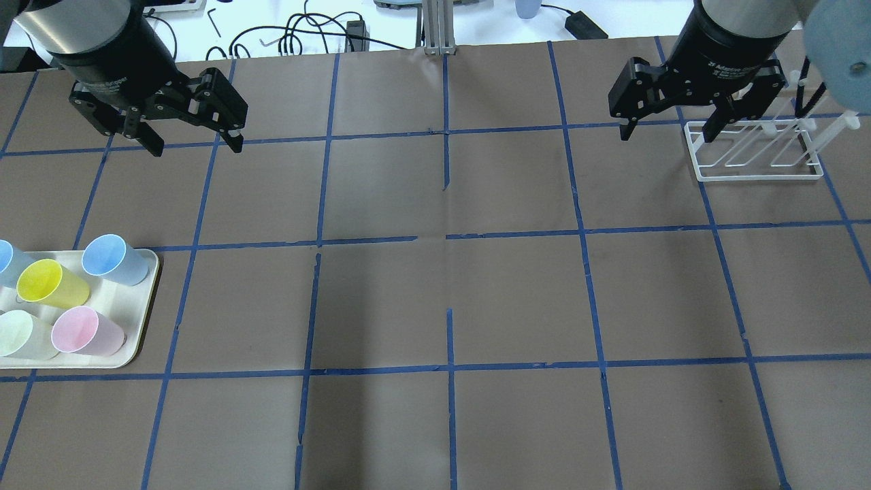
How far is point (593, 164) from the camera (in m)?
0.94
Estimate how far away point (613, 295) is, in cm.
82.6
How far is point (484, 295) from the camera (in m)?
0.83
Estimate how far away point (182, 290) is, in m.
0.87
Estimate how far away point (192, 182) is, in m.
0.97
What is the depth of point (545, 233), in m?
0.87
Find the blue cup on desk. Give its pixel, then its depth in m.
(525, 9), 1.176 m
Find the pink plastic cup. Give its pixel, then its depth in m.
(82, 329), 0.807 m
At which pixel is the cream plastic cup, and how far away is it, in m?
(23, 335), 0.773 m
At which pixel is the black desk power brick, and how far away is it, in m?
(577, 23), 1.159 m
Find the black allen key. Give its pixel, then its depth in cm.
(211, 10), 129.1 cm
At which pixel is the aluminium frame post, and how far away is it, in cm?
(438, 15), 97.0 cm
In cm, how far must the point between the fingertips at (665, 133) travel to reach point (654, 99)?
7.1
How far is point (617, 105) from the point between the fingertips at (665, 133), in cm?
9.4
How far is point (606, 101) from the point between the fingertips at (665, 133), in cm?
9.8
